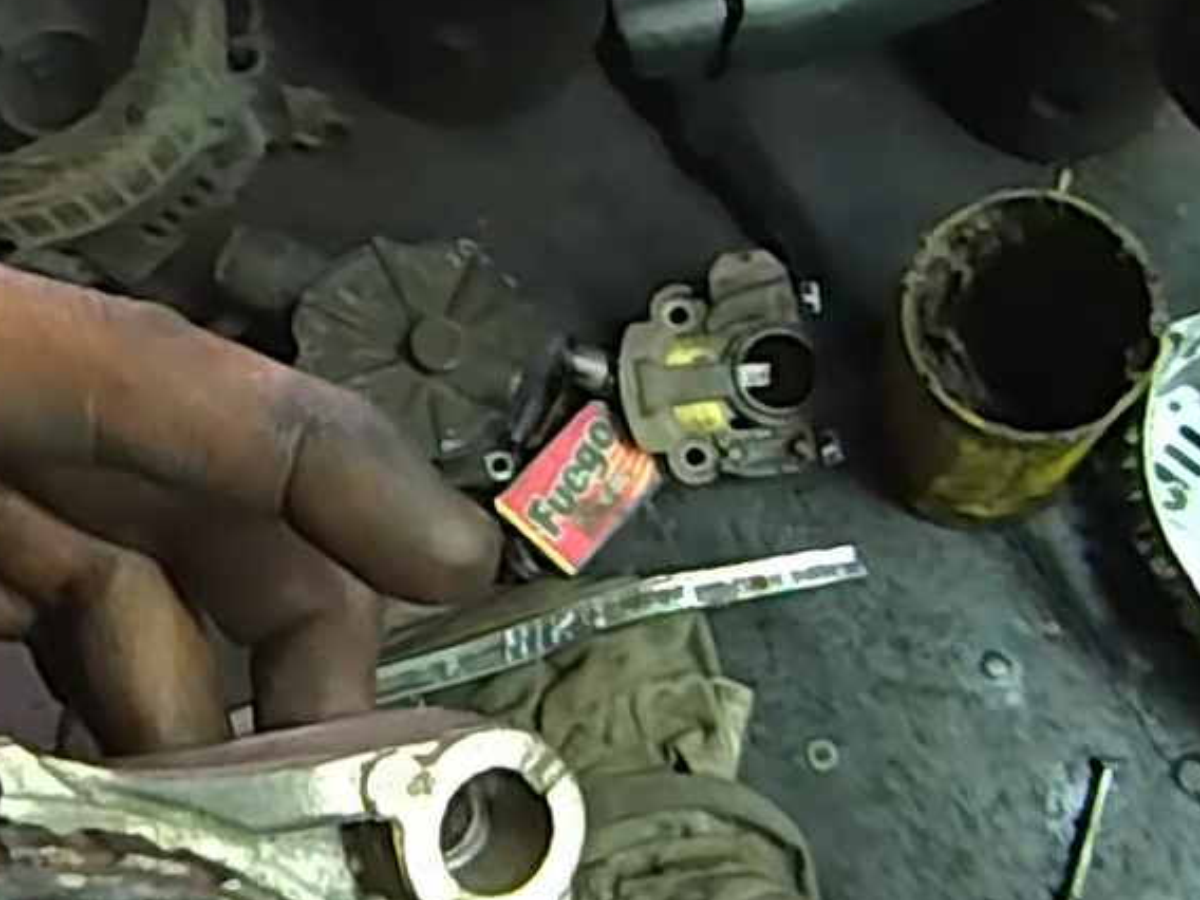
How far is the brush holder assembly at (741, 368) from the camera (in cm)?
50.7
